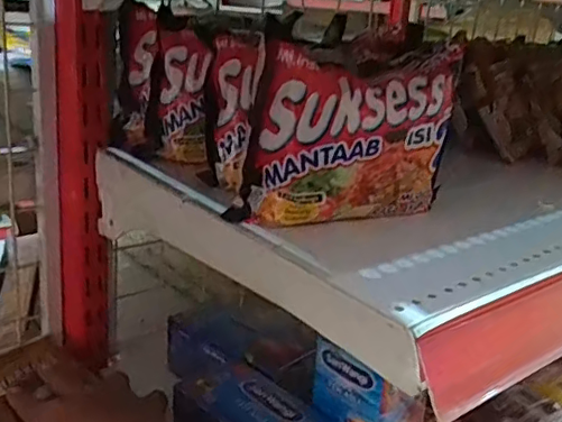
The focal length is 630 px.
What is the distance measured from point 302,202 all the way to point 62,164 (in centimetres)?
25.1

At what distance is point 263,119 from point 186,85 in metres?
0.13

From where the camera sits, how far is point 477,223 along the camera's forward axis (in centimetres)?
63.6

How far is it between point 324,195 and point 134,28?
0.783 ft

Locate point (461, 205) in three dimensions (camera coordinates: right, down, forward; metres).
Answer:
(0.186, -0.005, 0.644)

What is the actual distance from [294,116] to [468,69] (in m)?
0.34

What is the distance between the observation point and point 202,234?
40.0cm

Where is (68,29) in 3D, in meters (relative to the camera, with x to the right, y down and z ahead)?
(-0.160, -0.137, 0.487)

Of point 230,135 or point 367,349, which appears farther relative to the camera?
point 230,135

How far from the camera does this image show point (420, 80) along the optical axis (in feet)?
1.23

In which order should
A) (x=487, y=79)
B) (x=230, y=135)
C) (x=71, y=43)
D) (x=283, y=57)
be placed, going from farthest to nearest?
(x=487, y=79) → (x=71, y=43) → (x=230, y=135) → (x=283, y=57)

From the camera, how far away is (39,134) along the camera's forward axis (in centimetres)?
51.9

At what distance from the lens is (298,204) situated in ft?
1.23

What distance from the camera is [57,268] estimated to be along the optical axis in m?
0.56

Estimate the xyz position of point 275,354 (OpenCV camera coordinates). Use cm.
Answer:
(-0.4, 11.5, 51.1)

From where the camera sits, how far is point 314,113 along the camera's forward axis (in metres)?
0.35

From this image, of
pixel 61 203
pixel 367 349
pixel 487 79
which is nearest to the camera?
pixel 367 349

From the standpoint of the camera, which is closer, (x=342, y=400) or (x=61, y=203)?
(x=342, y=400)

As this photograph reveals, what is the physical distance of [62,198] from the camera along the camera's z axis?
1.777ft

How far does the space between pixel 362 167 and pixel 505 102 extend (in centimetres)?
29.2

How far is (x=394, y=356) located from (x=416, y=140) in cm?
15.5

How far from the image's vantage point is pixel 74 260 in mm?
550

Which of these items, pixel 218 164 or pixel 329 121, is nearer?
pixel 329 121
